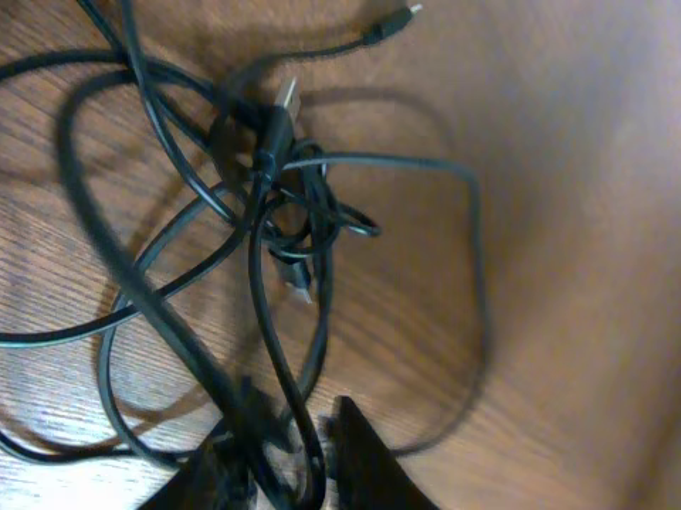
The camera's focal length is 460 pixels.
Compute the lateral displacement of the small plug near (x=396, y=26) from the center of the fingertips. right: 36 millimeters
In the approach direction, what's the distance between the fingertips and the small plug near (x=396, y=26)? around 129 millimeters
How much should the hand move up or down, in its own frame, to line up with the small plug near (x=396, y=26)? up: 74 millimeters
